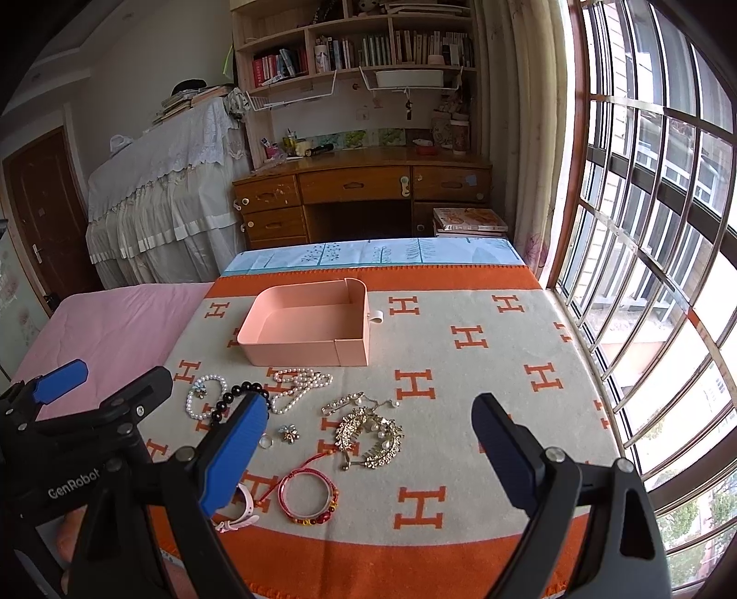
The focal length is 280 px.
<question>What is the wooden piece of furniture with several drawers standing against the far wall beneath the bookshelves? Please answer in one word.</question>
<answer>Desk</answer>
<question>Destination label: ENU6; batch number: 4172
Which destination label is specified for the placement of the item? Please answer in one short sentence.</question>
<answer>The specified destination label is ENU6.</answer>
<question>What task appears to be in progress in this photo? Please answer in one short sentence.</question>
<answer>The jewellery spread on the table appears to be being tidied into the pink box.</answer>
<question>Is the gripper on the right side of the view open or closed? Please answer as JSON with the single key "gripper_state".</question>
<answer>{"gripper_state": "open"}</answer>
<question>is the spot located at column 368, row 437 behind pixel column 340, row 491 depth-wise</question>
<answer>Yes</answer>
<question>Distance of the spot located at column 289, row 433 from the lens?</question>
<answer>11.4 in</answer>
